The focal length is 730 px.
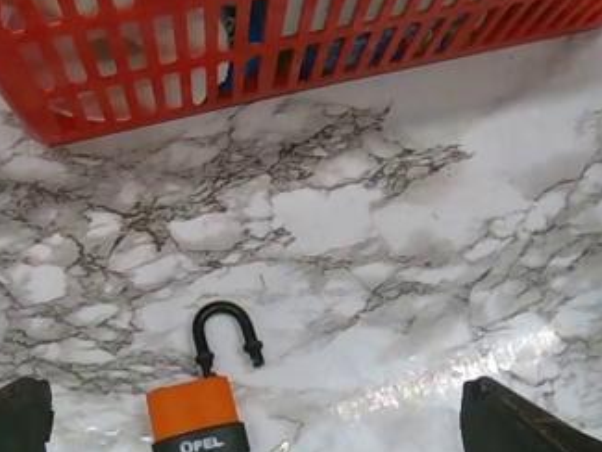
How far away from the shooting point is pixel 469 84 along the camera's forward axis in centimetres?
46.6

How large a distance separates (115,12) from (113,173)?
4.76 inches

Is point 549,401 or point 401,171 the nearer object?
point 549,401

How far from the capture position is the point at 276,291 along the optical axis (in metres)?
0.396

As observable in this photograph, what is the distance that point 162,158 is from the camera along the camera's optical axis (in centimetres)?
41.9

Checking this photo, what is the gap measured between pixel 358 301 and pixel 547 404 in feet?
0.386

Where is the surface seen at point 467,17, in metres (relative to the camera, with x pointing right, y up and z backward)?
(0.092, 0.114, -0.416)

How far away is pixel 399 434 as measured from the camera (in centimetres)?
37.4

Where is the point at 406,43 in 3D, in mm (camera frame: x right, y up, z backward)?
(60, 103, -427)

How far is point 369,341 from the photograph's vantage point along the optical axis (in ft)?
1.286

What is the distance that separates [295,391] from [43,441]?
24.5 cm

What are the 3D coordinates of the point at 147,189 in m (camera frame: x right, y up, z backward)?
(-0.087, 0.020, -0.410)

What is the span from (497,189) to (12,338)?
0.287 m

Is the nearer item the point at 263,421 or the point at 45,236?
the point at 263,421

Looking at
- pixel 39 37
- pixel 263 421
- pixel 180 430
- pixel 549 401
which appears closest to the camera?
pixel 39 37

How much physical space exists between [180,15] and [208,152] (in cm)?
10.8

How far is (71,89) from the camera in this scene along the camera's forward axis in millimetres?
354

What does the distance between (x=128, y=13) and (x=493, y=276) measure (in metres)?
0.241

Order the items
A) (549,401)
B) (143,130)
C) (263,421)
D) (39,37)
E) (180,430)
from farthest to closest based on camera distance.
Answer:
(143,130) > (549,401) > (263,421) > (180,430) > (39,37)

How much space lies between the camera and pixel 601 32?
496 mm

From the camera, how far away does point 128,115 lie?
1.324 ft

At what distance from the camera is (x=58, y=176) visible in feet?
1.333

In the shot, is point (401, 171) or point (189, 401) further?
point (401, 171)
